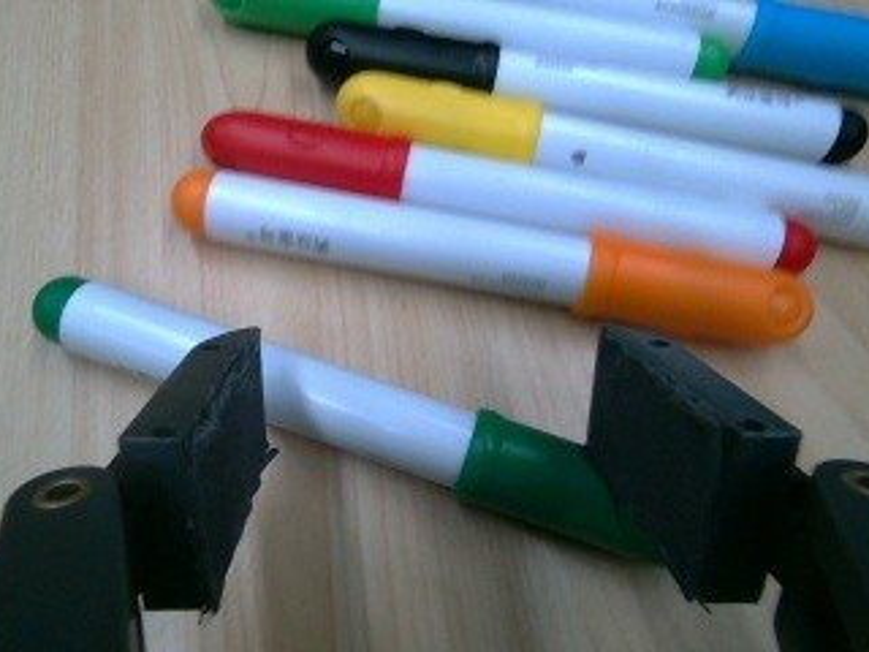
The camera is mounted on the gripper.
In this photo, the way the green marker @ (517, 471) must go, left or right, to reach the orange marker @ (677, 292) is right.
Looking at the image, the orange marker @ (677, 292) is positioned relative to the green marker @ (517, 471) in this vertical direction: up.
